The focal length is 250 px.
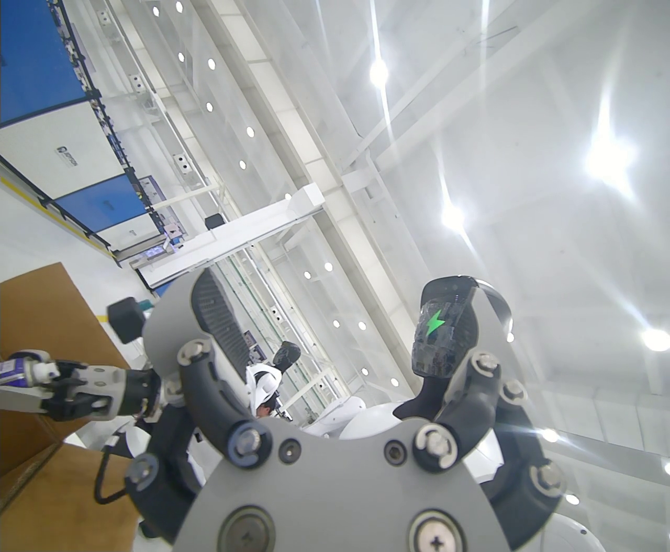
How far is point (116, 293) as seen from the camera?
142.57 inches

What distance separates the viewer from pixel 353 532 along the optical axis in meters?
0.04

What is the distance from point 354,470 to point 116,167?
4.19 m

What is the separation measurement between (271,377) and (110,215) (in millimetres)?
3887

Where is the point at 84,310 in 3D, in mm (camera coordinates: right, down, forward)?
(-372, 50, 338)

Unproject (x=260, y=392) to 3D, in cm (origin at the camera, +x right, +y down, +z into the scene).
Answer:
(-58.4, 84.1, 177.7)

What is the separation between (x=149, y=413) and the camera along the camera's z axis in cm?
29.5

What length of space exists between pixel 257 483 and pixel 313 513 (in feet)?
0.04

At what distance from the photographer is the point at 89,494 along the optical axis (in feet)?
0.81

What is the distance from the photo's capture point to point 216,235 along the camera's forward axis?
18.802 ft

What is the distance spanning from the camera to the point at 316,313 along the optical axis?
8.14 meters

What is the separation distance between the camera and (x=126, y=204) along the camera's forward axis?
3633 millimetres

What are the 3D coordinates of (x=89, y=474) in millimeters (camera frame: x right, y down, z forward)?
(-312, 246, 274)

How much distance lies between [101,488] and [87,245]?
501.3cm

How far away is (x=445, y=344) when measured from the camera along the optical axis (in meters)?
0.46

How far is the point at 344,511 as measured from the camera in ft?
0.16

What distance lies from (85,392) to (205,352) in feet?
0.97
